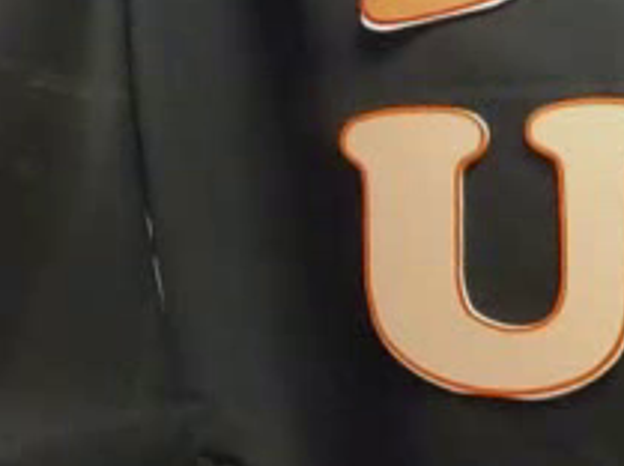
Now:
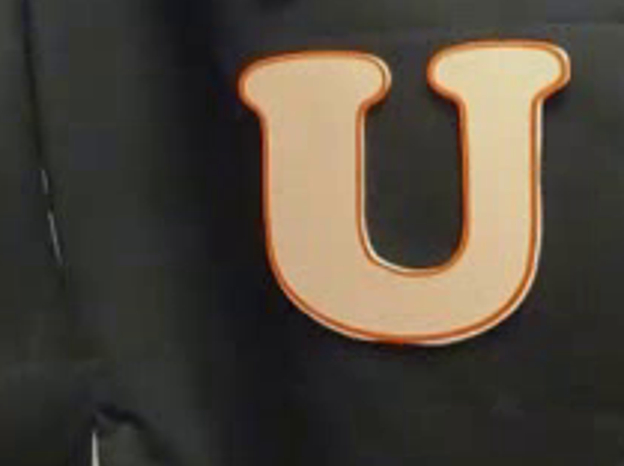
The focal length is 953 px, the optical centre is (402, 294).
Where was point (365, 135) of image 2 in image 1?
[464, 192]
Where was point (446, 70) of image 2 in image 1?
[544, 127]
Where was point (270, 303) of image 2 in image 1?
[370, 355]
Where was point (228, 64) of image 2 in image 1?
[329, 117]
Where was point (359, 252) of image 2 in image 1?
[458, 307]
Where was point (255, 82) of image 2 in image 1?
[355, 136]
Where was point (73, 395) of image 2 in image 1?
[174, 439]
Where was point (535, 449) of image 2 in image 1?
out of view
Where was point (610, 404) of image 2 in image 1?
out of view
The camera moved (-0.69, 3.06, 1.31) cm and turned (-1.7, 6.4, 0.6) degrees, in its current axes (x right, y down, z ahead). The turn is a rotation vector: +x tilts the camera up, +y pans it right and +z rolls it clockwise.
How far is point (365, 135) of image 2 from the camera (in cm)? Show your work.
In image 1: (464, 192)
Lens distortion: too large to triangulate
Depth by eye ≈ 89.0 cm
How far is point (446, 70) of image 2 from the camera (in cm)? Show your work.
In image 1: (544, 127)
Lens distortion: too large to triangulate
Depth by eye ≈ 85.2 cm
